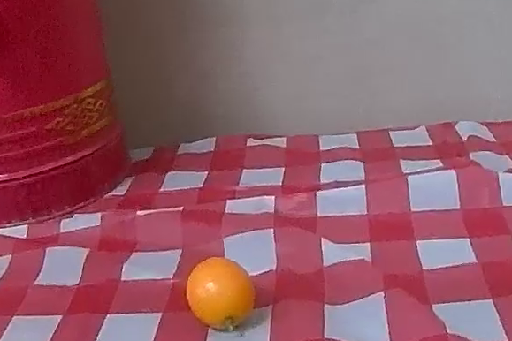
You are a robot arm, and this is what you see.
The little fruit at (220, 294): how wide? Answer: 3.3 cm
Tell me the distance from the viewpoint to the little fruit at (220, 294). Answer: 28.8 cm
